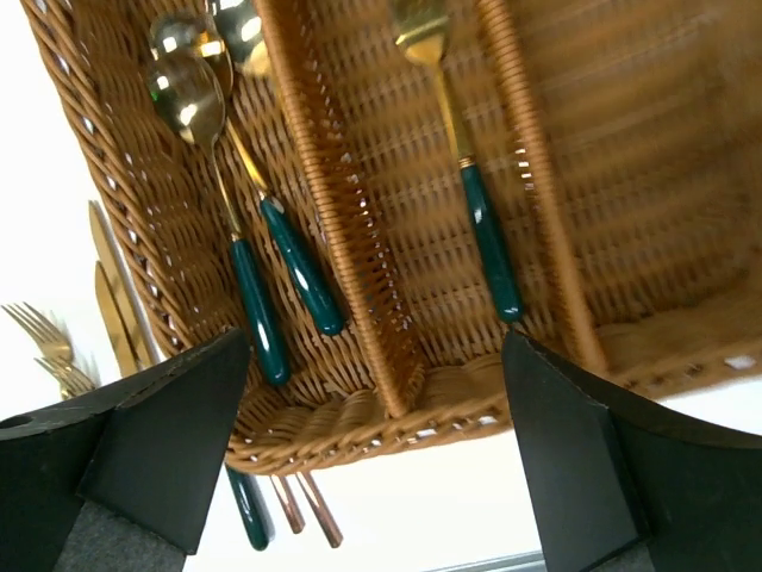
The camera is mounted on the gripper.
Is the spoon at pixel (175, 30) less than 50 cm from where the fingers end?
Yes.
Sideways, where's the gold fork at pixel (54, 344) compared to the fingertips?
It's 22.0 cm to the left.
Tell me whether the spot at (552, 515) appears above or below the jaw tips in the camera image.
In the camera image, the spot at (552, 515) is below the jaw tips.
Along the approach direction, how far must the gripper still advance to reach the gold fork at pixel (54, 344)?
I'd say 8.4 cm.
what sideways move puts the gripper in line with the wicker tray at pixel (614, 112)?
About 10.9 cm to the right, I think.
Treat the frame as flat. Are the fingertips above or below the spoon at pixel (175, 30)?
In the frame, the fingertips are below the spoon at pixel (175, 30).
